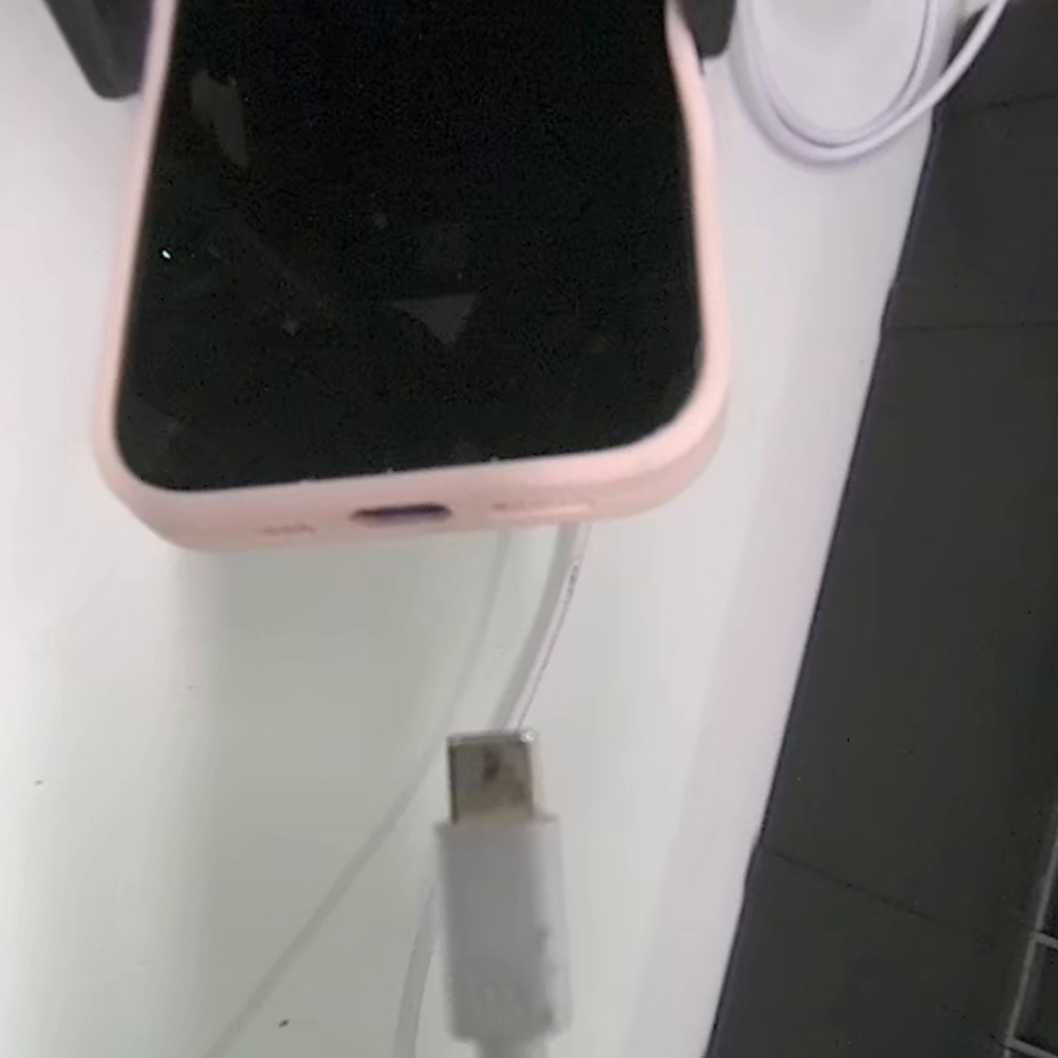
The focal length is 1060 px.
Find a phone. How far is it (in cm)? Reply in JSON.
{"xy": [419, 338], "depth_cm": 12.5}
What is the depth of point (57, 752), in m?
0.212
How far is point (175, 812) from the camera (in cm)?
23.0
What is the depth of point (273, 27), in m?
0.143
